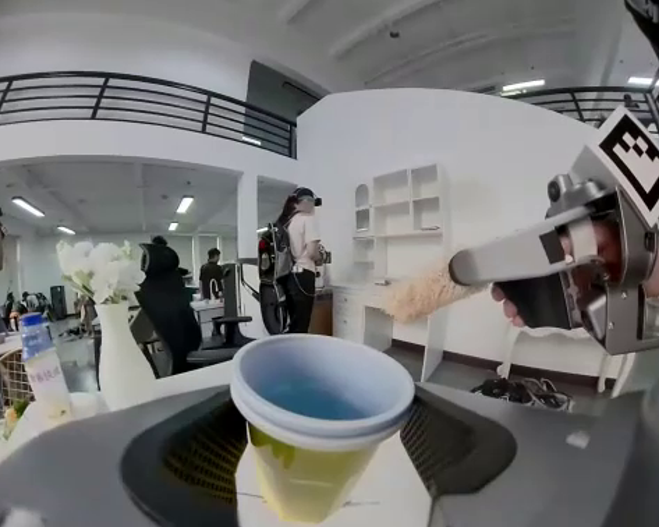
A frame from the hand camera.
- What is the depth value of the spot located at 421,296? Report lengths in metres. Reply in plain English.
- The spot located at 421,296 sits 0.16 m from the camera.
- Along the viewing direction, how far away is the spot at pixel 428,286? Report lengths in metres. Reply in plain English.
- The distance between the lens and the spot at pixel 428,286 is 0.16 m.
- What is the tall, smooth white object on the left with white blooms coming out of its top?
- A flower vase
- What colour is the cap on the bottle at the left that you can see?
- The bottle's cap is blue.
- What's the range from the camera to the spot at pixel 429,335? Report lengths in metres. Reply in plain English.
- The range from the camera to the spot at pixel 429,335 is 1.57 m.
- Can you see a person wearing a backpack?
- Yes, a person standing in the background is wearing a backpack.
